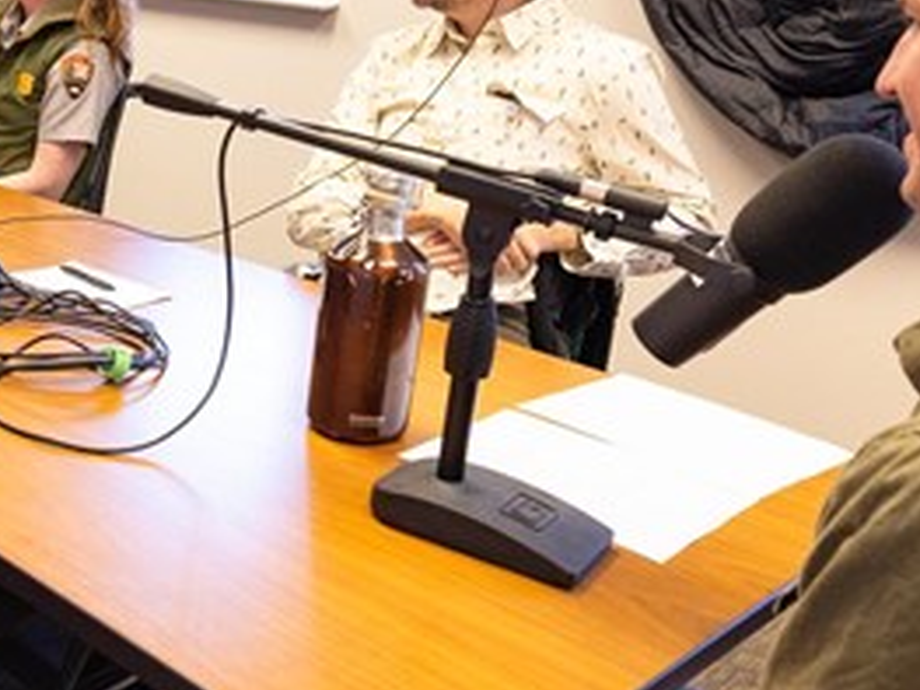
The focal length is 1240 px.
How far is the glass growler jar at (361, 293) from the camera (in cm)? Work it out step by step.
Opposite edges: (388, 173), (352, 444)
Physical size parallel to the image plane ≈ 27.4 cm
Size in the image = √((388 − 352)² + (444 − 173)²) = 273 px
Distance = focal length × physical size ÷ size in the image = 1240 × 27.4 ÷ 273 = 124.5 cm
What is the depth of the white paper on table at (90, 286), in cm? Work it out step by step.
Opposite edges: (18, 270), (166, 301)
Physical size parallel to the image plane ≈ 21.6 cm
Size in the image = √((166 − 18)² + (301 − 270)²) = 151 px
Distance = focal length × physical size ÷ size in the image = 1240 × 21.6 ÷ 151 = 177.4 cm
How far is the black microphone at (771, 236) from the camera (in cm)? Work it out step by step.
Opposite edges: (636, 339), (903, 155)
Physical size parallel to the image plane ≈ 23.2 cm
Size in the image = √((903 − 636)² + (339 − 155)²) = 324 px
Distance = focal length × physical size ÷ size in the image = 1240 × 23.2 ÷ 324 = 88.8 cm
